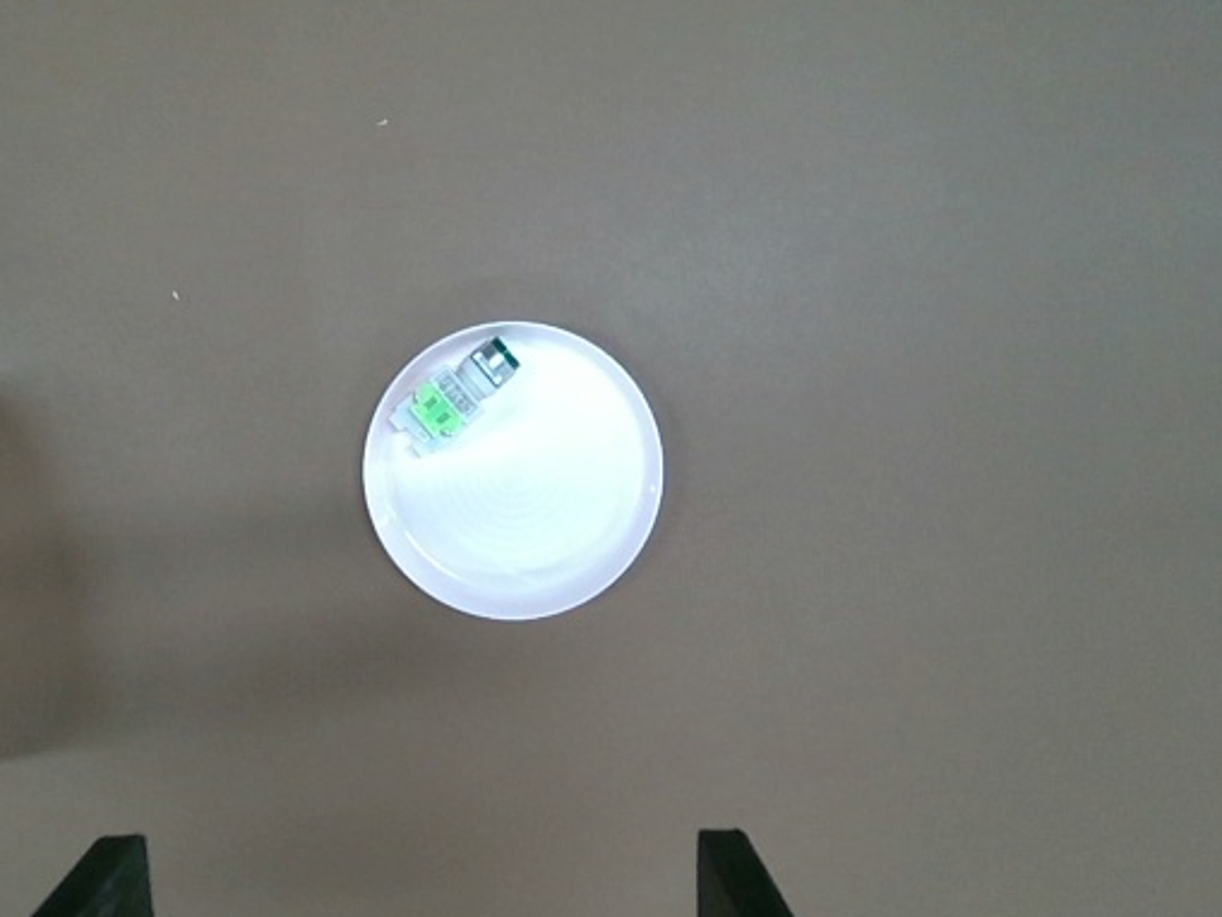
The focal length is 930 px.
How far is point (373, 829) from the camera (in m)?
0.625
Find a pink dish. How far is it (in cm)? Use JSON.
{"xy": [541, 534], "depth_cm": 58.8}
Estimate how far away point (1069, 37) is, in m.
0.537
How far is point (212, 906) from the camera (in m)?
0.638
